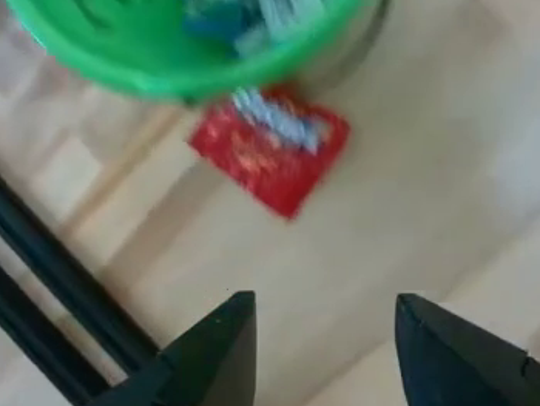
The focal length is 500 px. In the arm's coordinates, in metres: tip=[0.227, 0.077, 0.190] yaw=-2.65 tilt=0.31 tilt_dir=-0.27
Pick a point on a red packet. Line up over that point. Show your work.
Red packet: at (275, 169)
Where the gripper would land: (375, 214)
Gap right in the picture ≈ -0.061 m
Gap up in the picture ≈ 0.027 m
Picture right, in the arm's axes = (cos(yaw), sin(yaw)) = (cos(-2.65), sin(-2.65)) = (-0.882, -0.472)
Picture up, in the arm's axes = (-sin(yaw), cos(yaw)) = (0.472, -0.882)
Move = gap right × picture right + gap up × picture up = -0.061 × (-0.882, -0.472) + 0.027 × (0.472, -0.882) = (0.067, 0.005) m
Target = tip + move = (0.227, 0.077) + (0.067, 0.005) = (0.294, 0.082) m
Length of the move = √(0.067² + 0.005²) = 0.067 m
Lined up before moving (within 0.02 m)? 0.067 ≥ 0.02, so no
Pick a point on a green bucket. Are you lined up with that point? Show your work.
Green bucket: at (94, 3)
Where the gripper would land: (375, 214)
Gap right in the picture ≈ -0.120 m
Gap up in the picture ≈ 0.102 m
Picture right, in the arm's axes = (cos(yaw), sin(yaw)) = (cos(-2.65), sin(-2.65)) = (-0.882, -0.472)
Picture up, in the arm's axes = (-sin(yaw), cos(yaw)) = (0.472, -0.882)
Move = gap right × picture right + gap up × picture up = -0.120 × (-0.882, -0.472) + 0.102 × (0.472, -0.882) = (0.154, -0.033) m
Target = tip + move = (0.227, 0.077) + (0.154, -0.033) = (0.381, 0.044) m
Length of the move = √(0.154² + (-0.033)²) = 0.157 m
Lined up (within 0.02 m)? 0.157 ≥ 0.02, so no
